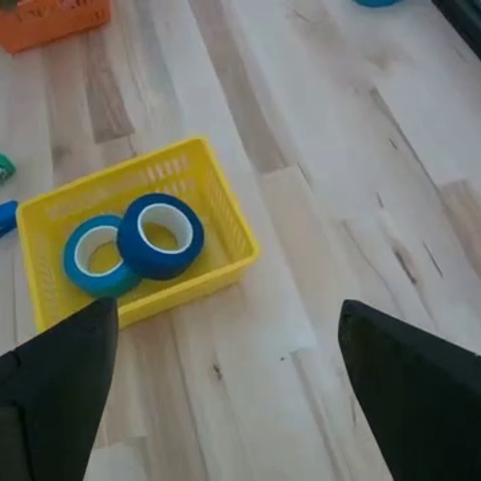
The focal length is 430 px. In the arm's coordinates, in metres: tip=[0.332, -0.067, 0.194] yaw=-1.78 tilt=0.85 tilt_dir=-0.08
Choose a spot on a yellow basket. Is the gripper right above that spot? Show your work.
Yellow basket: pixel (178, 171)
Where the gripper would land: (249, 412)
Gap right in the picture ~ -0.043 m
Gap up in the picture ~ 0.176 m
Picture right, in the arm's axes = (cos(yaw), sin(yaw)) = (cos(-1.78), sin(-1.78)) = (-0.208, -0.978)
Picture up, in the arm's axes = (-sin(yaw), cos(yaw)) = (0.978, -0.208)
Move = gap right * picture right + gap up * picture up = -0.043 * (-0.208, -0.978) + 0.176 * (0.978, -0.208) = (0.181, 0.005) m
New position = tip + move = (0.332, -0.067) + (0.181, 0.005) = (0.513, -0.062) m
Distance to move = sqrt(0.181**2 + 0.005**2) = 0.181 m
Lined up (within 0.02 m)? 0.181 >= 0.02, so no
